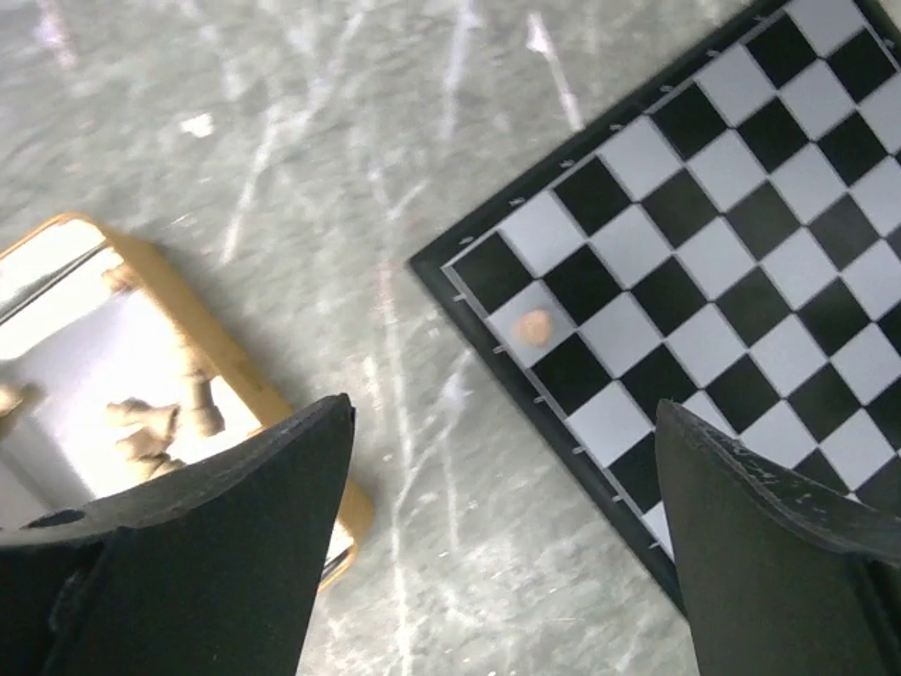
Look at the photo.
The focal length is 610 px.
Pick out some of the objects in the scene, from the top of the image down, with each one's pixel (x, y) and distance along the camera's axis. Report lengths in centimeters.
- wooden chess piece: [120, 278], 28.4 cm
- wooden chess piece: [535, 328], 30.0 cm
- wooden chess piece: [197, 413], 28.5 cm
- wooden chess piece: [159, 421], 28.2 cm
- wooden chess piece: [142, 444], 28.0 cm

